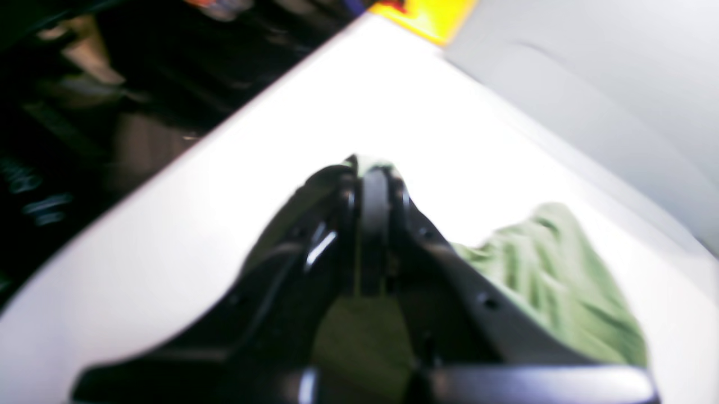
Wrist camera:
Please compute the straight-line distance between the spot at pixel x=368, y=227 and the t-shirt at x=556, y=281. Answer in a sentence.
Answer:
The Euclidean distance from the spot at pixel x=368, y=227 to the t-shirt at x=556, y=281 measures 42.7cm.
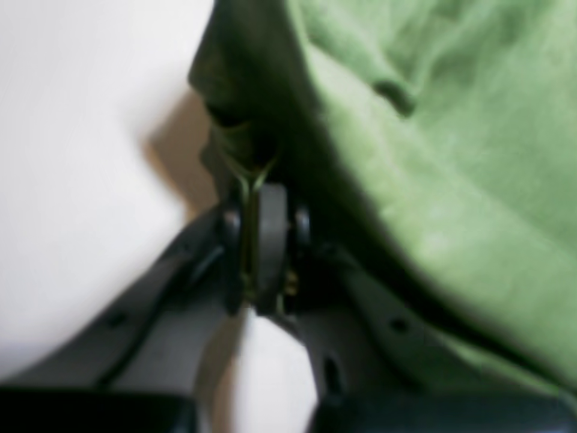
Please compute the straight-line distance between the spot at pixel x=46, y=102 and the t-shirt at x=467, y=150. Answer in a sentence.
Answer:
The Euclidean distance from the spot at pixel x=46, y=102 to the t-shirt at x=467, y=150 measures 17.1cm.
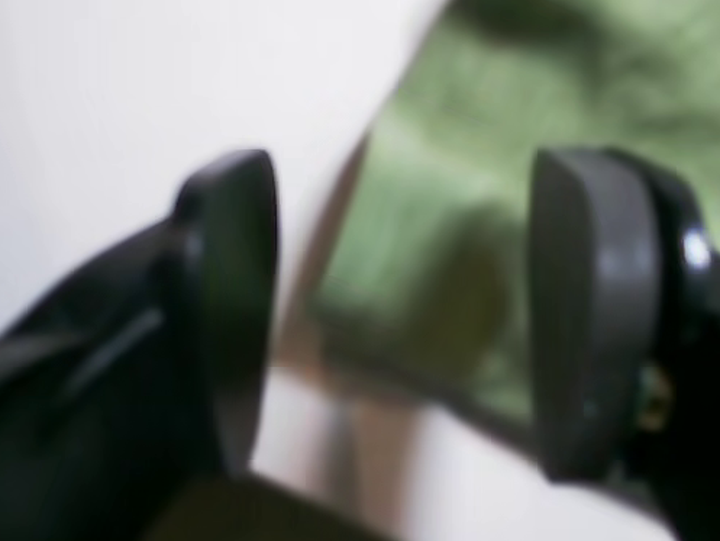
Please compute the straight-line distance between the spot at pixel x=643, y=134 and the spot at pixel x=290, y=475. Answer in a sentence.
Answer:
The Euclidean distance from the spot at pixel x=643, y=134 to the spot at pixel x=290, y=475 measures 10.0cm.
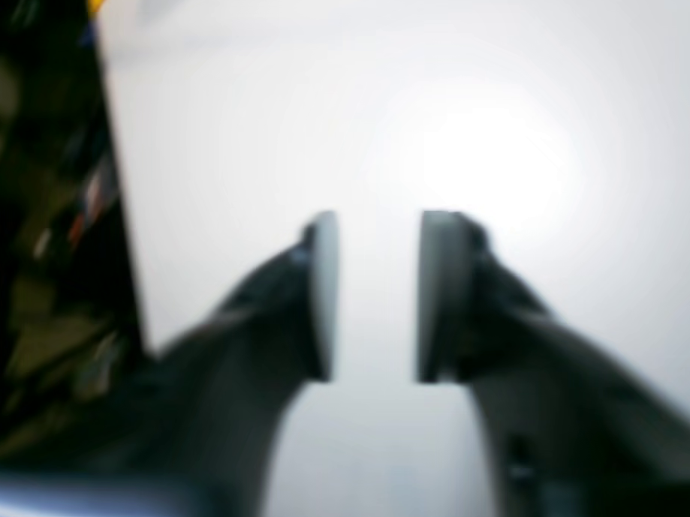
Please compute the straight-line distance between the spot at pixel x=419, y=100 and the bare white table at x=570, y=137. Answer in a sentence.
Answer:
The Euclidean distance from the spot at pixel x=419, y=100 to the bare white table at x=570, y=137 measures 9.8cm.
